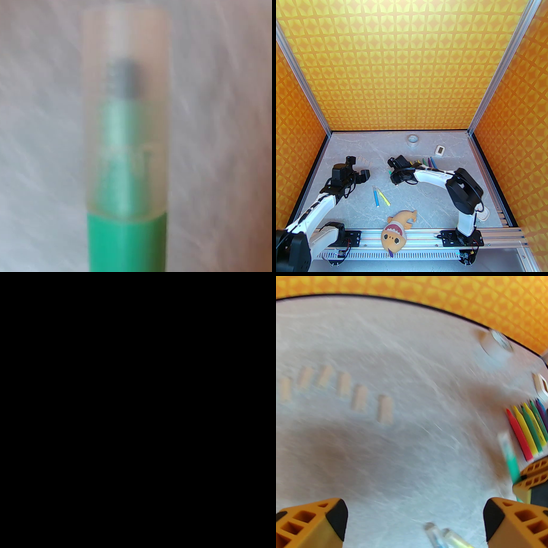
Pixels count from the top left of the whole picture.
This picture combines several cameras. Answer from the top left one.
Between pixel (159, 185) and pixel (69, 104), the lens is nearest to pixel (159, 185).
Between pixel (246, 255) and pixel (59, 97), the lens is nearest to pixel (246, 255).
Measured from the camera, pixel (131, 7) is 152 millimetres away.
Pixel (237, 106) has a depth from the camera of 136 millimetres.
